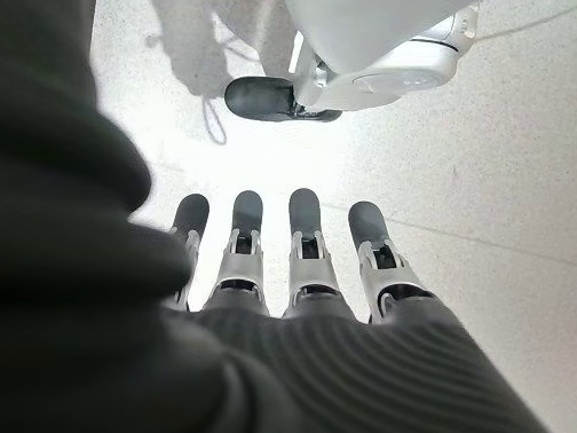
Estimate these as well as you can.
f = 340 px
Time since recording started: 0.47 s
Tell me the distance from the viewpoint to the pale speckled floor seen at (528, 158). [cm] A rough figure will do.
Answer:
54
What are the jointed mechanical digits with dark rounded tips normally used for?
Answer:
Gripping and holding things
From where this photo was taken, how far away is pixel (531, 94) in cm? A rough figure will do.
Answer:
52
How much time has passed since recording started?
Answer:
0.47 seconds have passed since recording started.
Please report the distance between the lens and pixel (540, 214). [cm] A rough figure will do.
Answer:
57
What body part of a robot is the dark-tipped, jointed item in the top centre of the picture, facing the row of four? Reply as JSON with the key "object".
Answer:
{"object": "robot thumb"}
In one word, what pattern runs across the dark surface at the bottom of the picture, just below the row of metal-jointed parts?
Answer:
Ridges
